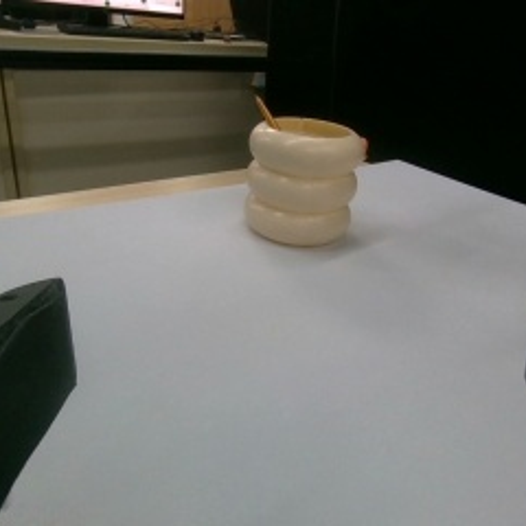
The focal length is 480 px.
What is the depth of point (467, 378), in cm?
29.2
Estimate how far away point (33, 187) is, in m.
1.540
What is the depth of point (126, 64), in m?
1.180
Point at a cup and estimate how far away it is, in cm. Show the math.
Pixel: (307, 154)
Edges: (248, 177), (355, 184)
Apparent size = √((355 − 248)² + (184 − 177)²) = 107 px
Real size ≈ 9.6 cm
Distance = focal length × real size / apparent size = 480 × 9.6 / 107 = 43.1 cm
